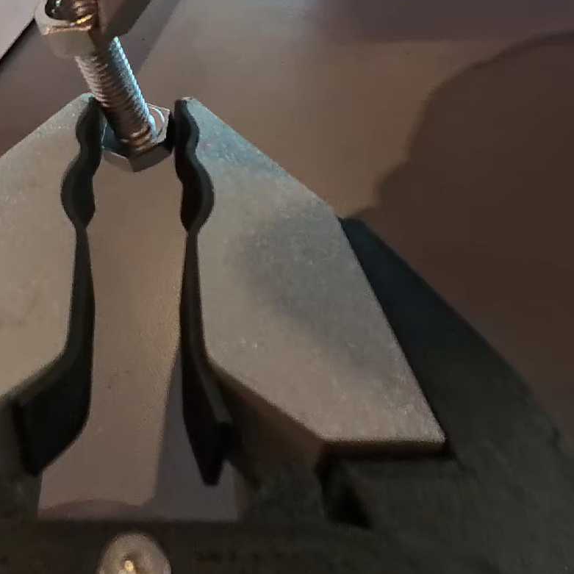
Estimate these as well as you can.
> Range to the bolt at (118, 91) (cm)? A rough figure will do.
12cm or so.
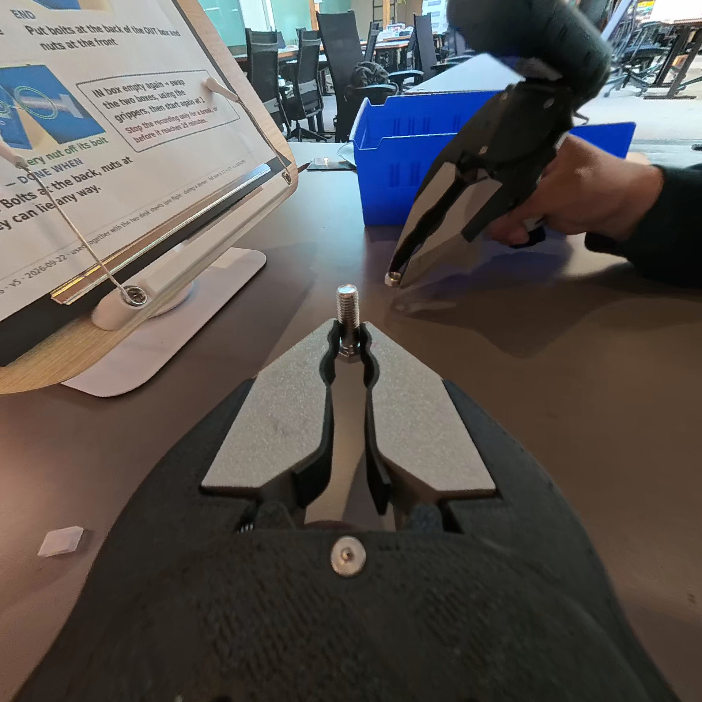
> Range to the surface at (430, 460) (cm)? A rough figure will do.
7cm or so.
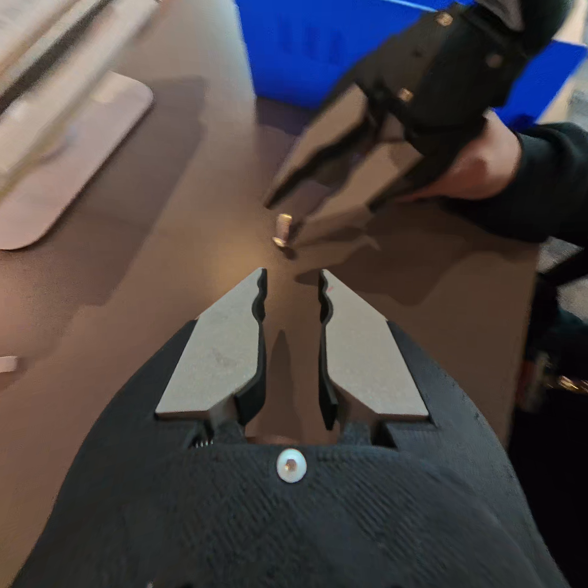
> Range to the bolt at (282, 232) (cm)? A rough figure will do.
21cm or so.
